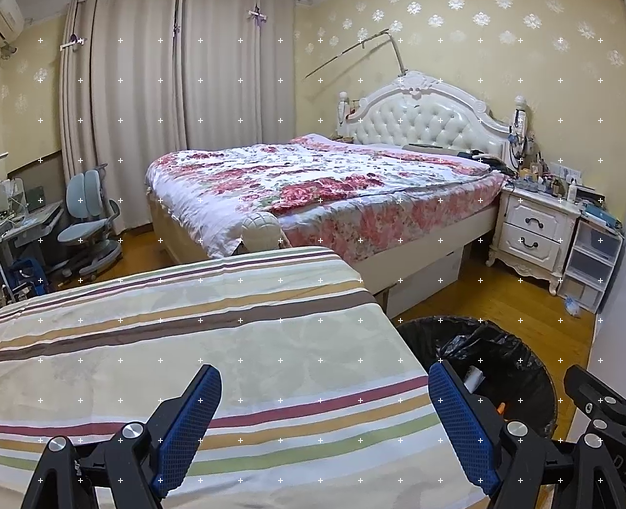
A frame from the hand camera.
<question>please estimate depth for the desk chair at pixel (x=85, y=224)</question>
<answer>Its depth is about 185.7 centimeters.</answer>
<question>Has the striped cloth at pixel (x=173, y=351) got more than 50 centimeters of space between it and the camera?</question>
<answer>No.</answer>
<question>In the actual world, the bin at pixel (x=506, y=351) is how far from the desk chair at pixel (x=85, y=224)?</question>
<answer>Roughly 259.5 centimeters in a straight line.</answer>
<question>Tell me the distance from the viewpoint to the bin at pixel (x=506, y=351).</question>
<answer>The bin at pixel (x=506, y=351) sits about 36.9 centimeters away.</answer>
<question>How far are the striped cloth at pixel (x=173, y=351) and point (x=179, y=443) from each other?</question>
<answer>It's about 24.4 centimeters.</answer>
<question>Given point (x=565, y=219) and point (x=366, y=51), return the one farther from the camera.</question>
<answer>Point (x=366, y=51), by depth.</answer>
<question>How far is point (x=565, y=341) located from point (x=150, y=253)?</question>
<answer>It comes to 280.2 centimeters.</answer>
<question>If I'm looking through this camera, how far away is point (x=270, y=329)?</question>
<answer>31.3 centimeters.</answer>
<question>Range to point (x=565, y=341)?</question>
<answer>Looks like 103.9 centimeters.</answer>
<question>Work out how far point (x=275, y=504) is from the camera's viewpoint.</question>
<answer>It's roughly 14.2 centimeters from the lens.</answer>
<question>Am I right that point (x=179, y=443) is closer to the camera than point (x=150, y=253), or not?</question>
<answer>Yes.</answer>
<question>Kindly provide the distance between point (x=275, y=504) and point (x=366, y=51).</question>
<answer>I'd say 327.3 centimeters.</answer>
